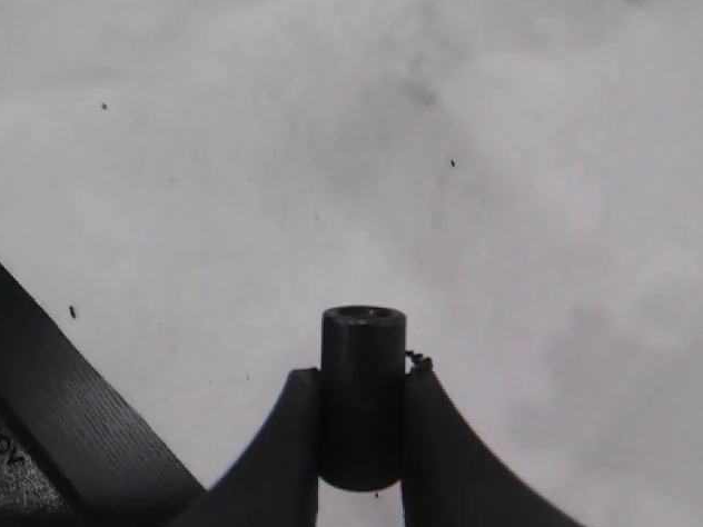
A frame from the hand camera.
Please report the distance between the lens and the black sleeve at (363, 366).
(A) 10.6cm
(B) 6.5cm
A
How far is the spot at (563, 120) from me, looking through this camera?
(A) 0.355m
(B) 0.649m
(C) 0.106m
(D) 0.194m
A
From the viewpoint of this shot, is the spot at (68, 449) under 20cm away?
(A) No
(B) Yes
A
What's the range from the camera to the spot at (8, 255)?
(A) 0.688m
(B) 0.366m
B
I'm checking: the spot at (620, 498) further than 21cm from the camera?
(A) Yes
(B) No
A
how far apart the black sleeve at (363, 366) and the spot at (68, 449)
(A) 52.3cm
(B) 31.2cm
B
